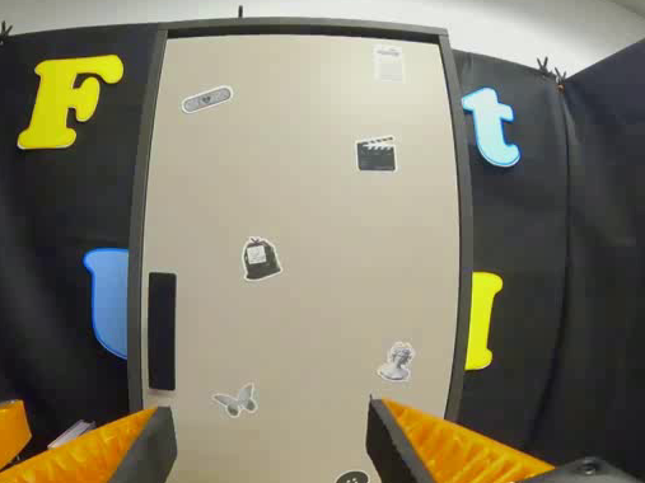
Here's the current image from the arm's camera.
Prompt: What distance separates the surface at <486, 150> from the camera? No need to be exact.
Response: Estimated at 46 inches.

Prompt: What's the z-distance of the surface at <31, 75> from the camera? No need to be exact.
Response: It's 33 inches away.

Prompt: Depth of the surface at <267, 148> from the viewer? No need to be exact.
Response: Its depth is about 17 inches.

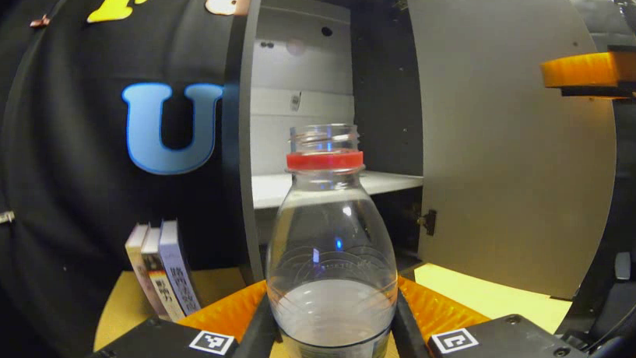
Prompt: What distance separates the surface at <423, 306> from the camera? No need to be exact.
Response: Estimated at 4 inches.

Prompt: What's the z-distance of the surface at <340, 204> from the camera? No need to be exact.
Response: It's 4 inches away.

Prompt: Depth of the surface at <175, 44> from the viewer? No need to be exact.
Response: Its depth is about 23 inches.

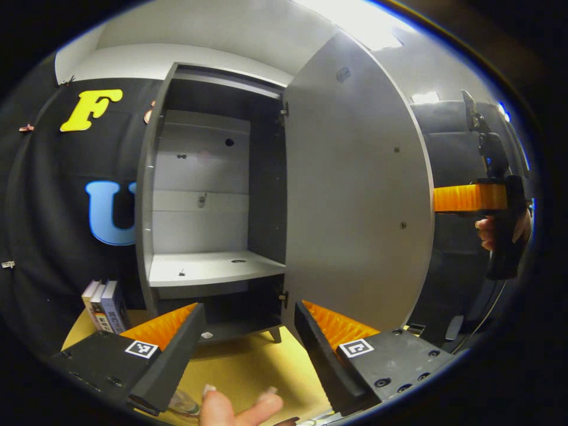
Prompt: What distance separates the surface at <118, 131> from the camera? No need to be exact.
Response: Estimated at 21 inches.

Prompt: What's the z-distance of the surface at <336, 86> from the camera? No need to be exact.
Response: It's 13 inches away.

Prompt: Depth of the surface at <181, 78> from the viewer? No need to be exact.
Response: Its depth is about 13 inches.

